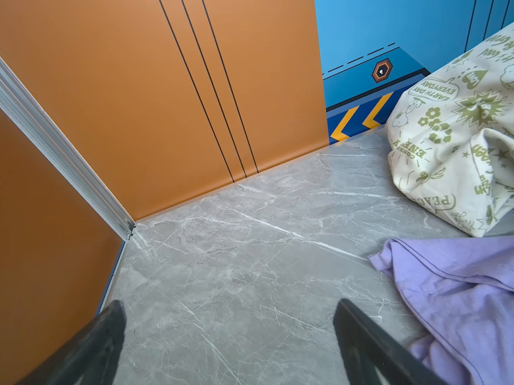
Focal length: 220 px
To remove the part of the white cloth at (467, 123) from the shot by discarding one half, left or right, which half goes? right
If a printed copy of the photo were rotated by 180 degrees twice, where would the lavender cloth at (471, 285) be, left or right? right
